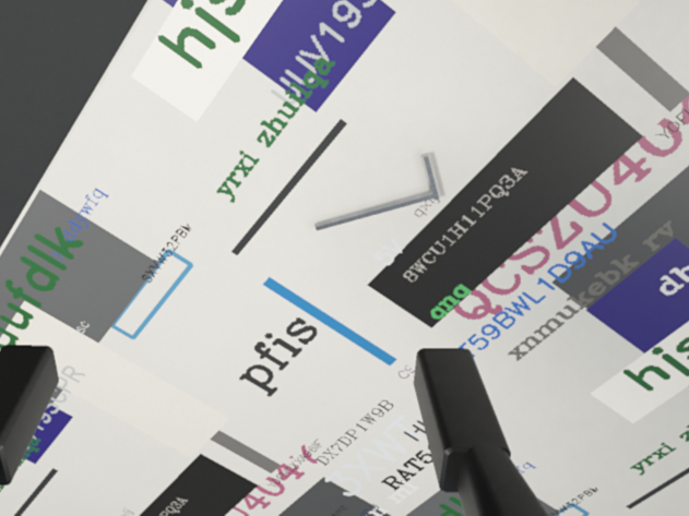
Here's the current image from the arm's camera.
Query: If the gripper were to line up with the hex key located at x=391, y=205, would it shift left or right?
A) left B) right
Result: B) right
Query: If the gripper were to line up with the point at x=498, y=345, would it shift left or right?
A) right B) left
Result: A) right
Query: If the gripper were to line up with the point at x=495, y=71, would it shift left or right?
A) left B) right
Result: B) right
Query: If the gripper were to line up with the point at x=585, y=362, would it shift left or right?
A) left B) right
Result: B) right
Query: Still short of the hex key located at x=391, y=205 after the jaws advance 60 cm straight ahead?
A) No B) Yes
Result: A) No
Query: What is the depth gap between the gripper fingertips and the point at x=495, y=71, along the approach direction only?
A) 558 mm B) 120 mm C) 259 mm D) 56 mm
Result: C) 259 mm
